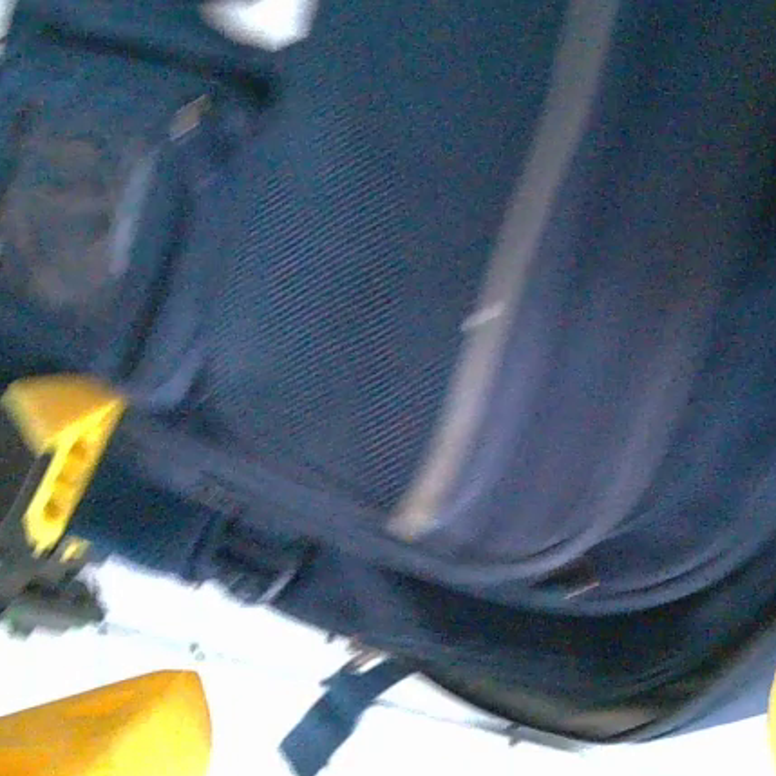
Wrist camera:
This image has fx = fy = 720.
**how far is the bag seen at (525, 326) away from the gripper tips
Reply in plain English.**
Distance is 11.2 centimetres.

